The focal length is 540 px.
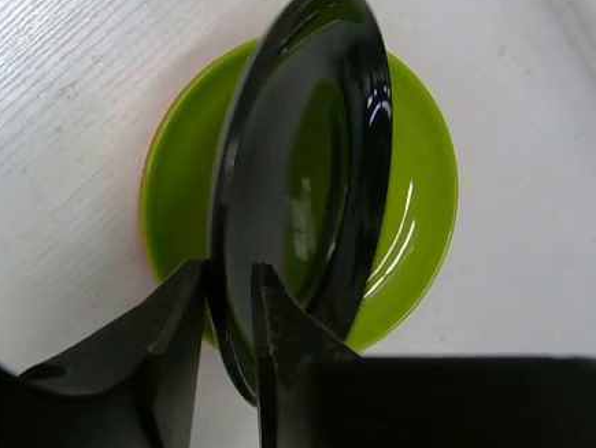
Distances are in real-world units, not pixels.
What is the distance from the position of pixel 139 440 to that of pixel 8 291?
0.577ft

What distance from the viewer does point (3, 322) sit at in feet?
0.709

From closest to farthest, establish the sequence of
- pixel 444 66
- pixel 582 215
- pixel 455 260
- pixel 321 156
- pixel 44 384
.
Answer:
pixel 44 384 < pixel 321 156 < pixel 444 66 < pixel 455 260 < pixel 582 215

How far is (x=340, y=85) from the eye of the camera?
0.653 ft

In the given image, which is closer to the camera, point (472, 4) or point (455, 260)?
point (472, 4)

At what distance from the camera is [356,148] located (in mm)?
209

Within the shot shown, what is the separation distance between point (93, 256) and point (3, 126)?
65 mm

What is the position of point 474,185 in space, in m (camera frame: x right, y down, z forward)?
(0.094, -0.021, 0.298)

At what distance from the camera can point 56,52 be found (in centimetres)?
20.8

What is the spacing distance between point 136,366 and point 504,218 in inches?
10.71

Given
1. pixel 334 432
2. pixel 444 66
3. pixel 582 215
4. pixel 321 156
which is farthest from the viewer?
pixel 582 215

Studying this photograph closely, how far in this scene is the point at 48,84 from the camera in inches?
8.21

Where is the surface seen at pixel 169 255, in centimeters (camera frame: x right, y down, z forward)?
(-5.5, 1.3, 22.6)

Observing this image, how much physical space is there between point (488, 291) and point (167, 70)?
8.35 inches

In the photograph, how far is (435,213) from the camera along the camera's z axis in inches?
10.87

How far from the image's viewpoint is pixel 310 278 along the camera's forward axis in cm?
20.4

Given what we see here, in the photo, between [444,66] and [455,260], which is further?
[455,260]

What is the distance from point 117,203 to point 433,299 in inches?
6.91

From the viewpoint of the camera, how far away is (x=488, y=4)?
283 mm

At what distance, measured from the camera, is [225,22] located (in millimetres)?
232

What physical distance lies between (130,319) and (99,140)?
0.142 meters

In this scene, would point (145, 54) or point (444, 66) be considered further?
point (444, 66)

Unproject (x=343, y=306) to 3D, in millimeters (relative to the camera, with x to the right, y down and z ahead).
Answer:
(17, 32, 212)
